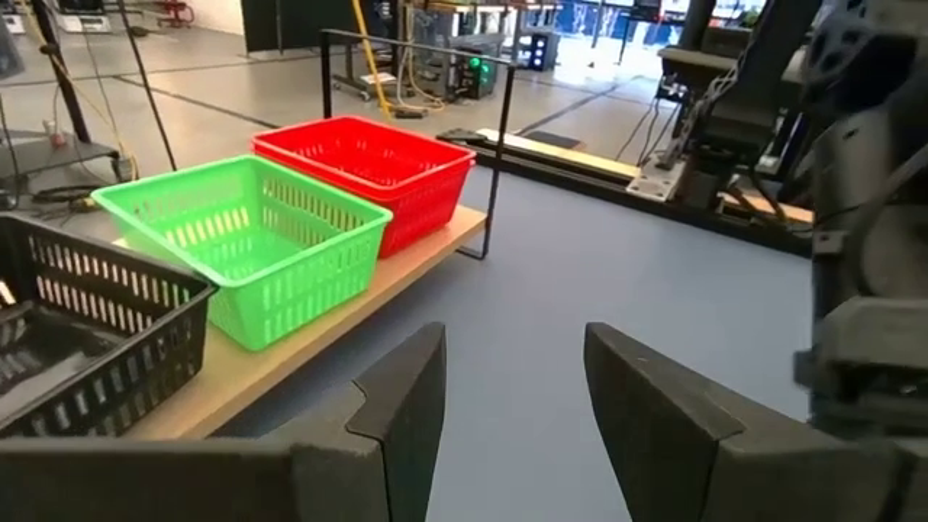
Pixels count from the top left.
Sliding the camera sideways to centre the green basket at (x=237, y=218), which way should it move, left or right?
left
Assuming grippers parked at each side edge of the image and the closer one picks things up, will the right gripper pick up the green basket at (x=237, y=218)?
no
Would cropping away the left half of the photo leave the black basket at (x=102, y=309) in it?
no
